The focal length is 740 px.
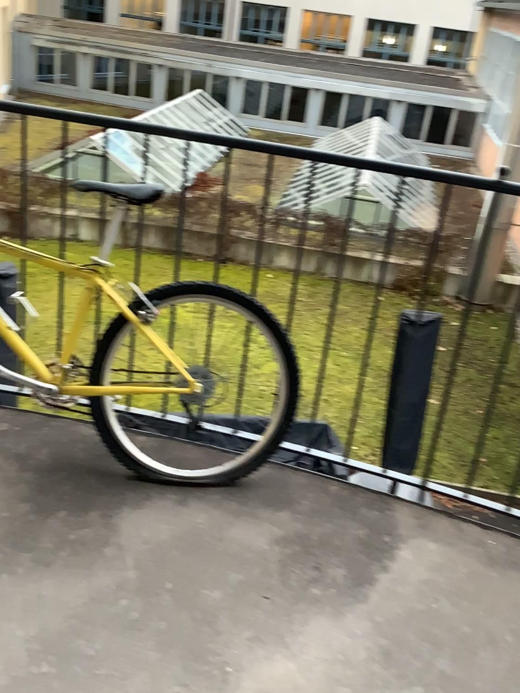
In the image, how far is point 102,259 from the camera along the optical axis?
221 cm

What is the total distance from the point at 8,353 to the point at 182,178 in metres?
0.84

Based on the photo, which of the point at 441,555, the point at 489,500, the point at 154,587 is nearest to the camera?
the point at 154,587

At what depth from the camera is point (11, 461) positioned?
2.27 meters

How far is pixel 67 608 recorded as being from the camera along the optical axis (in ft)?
5.91

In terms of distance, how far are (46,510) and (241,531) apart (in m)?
0.55

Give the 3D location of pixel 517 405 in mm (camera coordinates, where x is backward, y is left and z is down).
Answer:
(-2193, -751, 172)

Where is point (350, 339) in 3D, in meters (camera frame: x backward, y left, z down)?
(-2.29, -0.28, -0.02)

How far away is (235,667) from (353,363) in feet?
3.16

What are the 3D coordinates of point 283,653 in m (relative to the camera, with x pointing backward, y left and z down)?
(-1.78, -0.06, 0.71)

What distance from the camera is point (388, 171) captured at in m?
2.06

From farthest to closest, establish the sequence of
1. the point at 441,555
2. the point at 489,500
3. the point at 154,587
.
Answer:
the point at 489,500, the point at 441,555, the point at 154,587

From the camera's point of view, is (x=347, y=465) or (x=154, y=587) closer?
(x=154, y=587)

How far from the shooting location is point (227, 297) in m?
2.24

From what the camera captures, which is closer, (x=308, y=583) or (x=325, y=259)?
(x=308, y=583)

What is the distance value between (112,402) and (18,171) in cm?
77

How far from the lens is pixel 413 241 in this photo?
6.91 ft

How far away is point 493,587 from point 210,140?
4.83 ft

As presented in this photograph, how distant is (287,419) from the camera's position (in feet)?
7.72

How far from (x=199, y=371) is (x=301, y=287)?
1.32 ft

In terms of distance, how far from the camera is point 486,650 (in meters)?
1.87

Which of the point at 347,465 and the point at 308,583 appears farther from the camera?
the point at 347,465

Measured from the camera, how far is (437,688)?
5.74 ft
